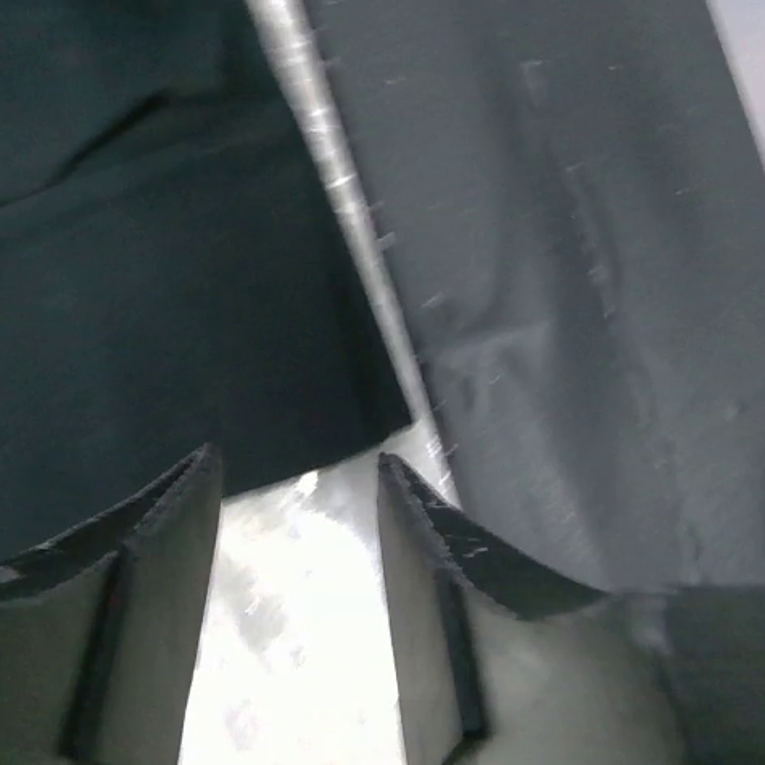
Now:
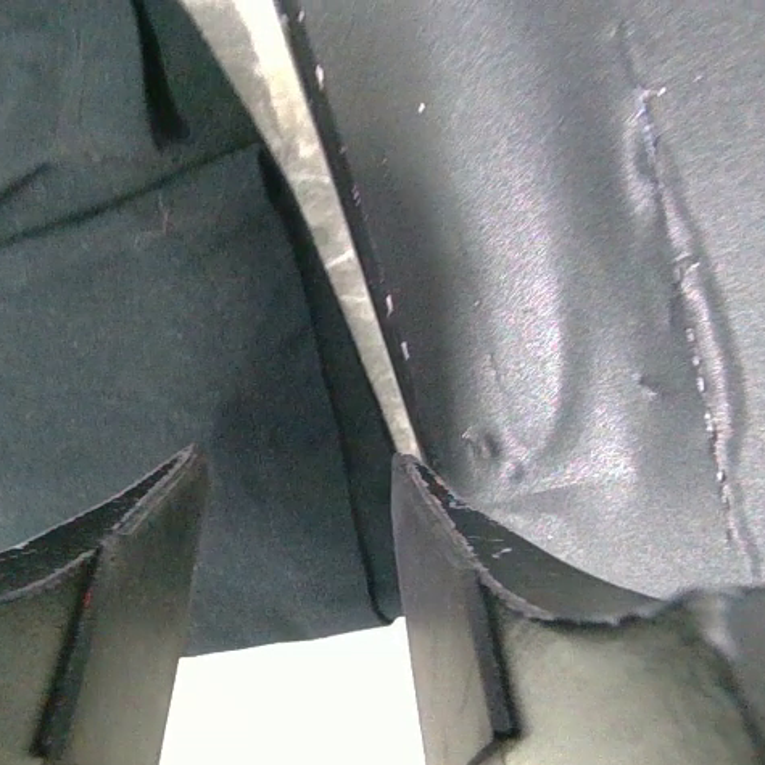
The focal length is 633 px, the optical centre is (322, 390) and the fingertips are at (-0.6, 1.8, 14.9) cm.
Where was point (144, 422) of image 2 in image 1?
[192, 303]
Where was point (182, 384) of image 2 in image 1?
[223, 271]
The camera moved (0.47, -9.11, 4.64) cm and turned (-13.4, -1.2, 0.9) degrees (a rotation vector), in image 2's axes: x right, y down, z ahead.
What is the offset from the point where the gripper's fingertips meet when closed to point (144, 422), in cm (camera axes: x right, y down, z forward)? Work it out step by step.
In image 1: (192, 303)
Lens distortion: small
With the camera's turn undone = (192, 303) rotated by (13.4, 1.2, -0.9) degrees = (196, 147)
Parallax in y = 147 - 422 = -275 px
Pixels from centre = 147 - 390 = -243 px
Depth = (focal length * move down - pixels from centre * move ahead) / parallax = (633 * (-9.11) - (-243) * 4.64) / (-275) = (-5766.63 - (-1127.52)) / (-275) = -4639.11 / (-275) = 16.9 cm
Right of the camera = (x - centre x) * depth / focal length = (144 - 322) * 16.9 / 633 = -4.8 cm
Down from the camera = (y - centre y) * depth / focal length = (422 - 390) * 16.9 / 633 = 0.9 cm
Offset = (right, down, depth) - fingertips = (-4.8, 0.9, 16.9) - (-0.6, 1.8, 14.9) = (-4.2, -0.9, 2.0) cm
Would closing now pinch that exact spot? no
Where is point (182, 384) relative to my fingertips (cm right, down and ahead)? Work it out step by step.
In image 1: (223, 271)
Lens distortion: small
With the camera's turn undone = (223, 271) rotated by (13.4, 1.2, -0.9) degrees = (226, 110)
Parallax in y = 110 - 384 = -274 px
Pixels from centre = 110 - 390 = -280 px
Depth = (focal length * move down - pixels from centre * move ahead) / parallax = (633 * (-9.11) - (-280) * 4.64) / (-274) = (-5766.63 - (-1299.2)) / (-274) = -4467.43 / (-274) = 16.3 cm
Right of the camera = (x - centre x) * depth / focal length = (182 - 322) * 16.3 / 633 = -3.6 cm
Down from the camera = (y - centre y) * depth / focal length = (384 - 390) * 16.3 / 633 = -0.2 cm
Offset = (right, down, depth) - fingertips = (-3.6, -0.2, 16.3) - (-0.6, 1.8, 14.9) = (-3.0, -2.0, 1.4) cm
Would closing now pinch that exact spot? no
